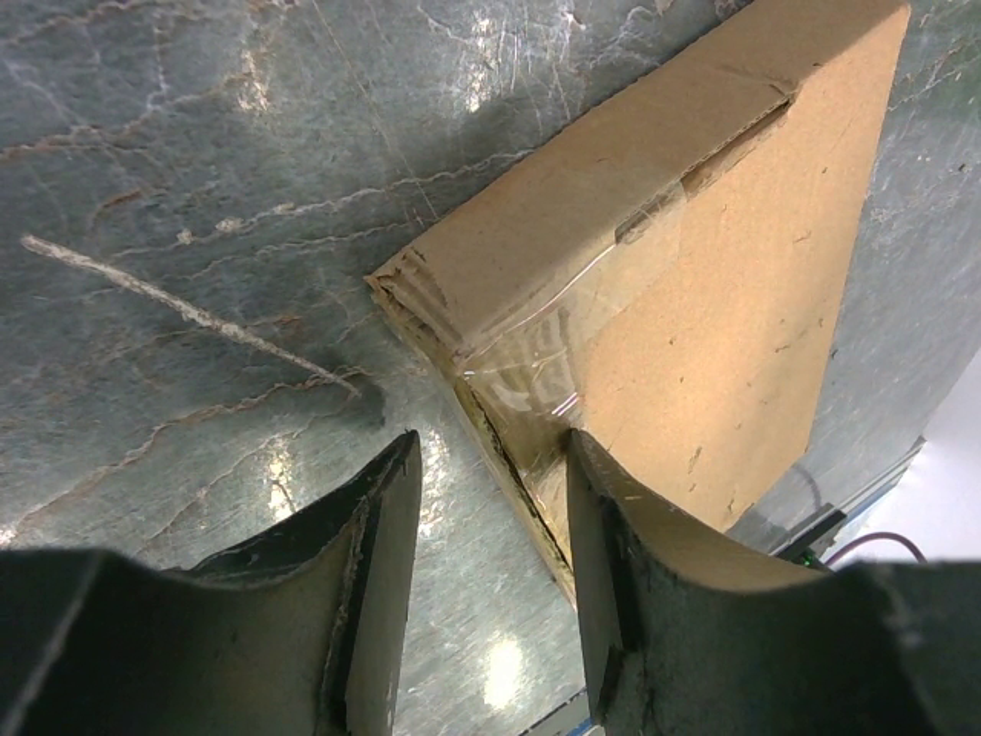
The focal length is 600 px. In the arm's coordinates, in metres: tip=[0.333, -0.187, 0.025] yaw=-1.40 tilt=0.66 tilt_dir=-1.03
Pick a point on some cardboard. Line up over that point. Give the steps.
Cardboard: pixel (638, 290)
Going straight down, the gripper lands at: (490, 447)
Gap right in the picture ≈ 0.029 m
Gap up in the picture ≈ 0.042 m
Picture right, in the arm's axes = (cos(yaw), sin(yaw)) = (cos(-1.40), sin(-1.40)) = (0.170, -0.985)
Picture up, in the arm's axes = (-sin(yaw), cos(yaw)) = (0.985, 0.170)
Move = gap right * picture right + gap up * picture up = 0.029 * (0.170, -0.985) + 0.042 * (0.985, 0.170) = (0.046, -0.021) m
Target = tip + move = (0.333, -0.187) + (0.046, -0.021) = (0.379, -0.208) m
Length of the move = sqrt(0.046^2 + (-0.021)^2) = 0.051 m
Lined up to begin with (within 0.02 m)? 0.051 >= 0.02, so no
